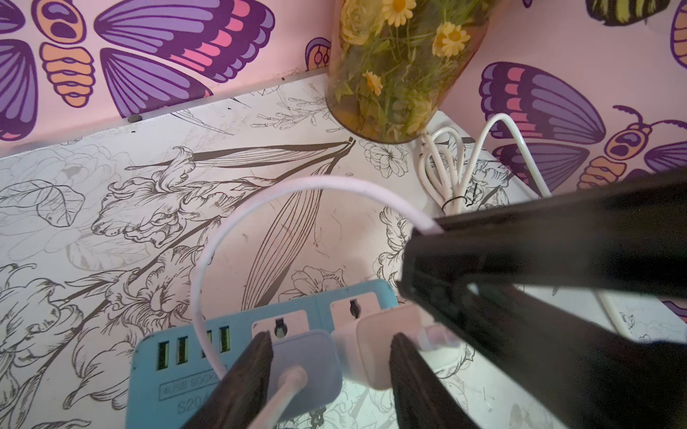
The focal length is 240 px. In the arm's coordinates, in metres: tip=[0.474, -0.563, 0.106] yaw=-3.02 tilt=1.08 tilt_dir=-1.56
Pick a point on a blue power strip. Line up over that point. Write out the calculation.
Blue power strip: at (173, 379)
Going straight down, the gripper lands at: (321, 353)
Gap right in the picture ≈ -0.073 m
Gap up in the picture ≈ -0.009 m
Picture right, in the arm's axes = (cos(yaw), sin(yaw)) = (cos(-3.02), sin(-3.02)) = (-0.993, -0.121)
Picture up, in the arm's axes = (-sin(yaw), cos(yaw)) = (0.121, -0.993)
Move = gap right * picture right + gap up * picture up = -0.073 * (-0.993, -0.121) + (-0.009) * (0.121, -0.993) = (0.071, 0.018) m
Goal = tip + move = (0.474, -0.563) + (0.071, 0.018) = (0.545, -0.545) m
Length of the move = sqrt(0.071^2 + 0.018^2) = 0.073 m
Lined up already (within 0.02 m)? 0.073 >= 0.02, so no
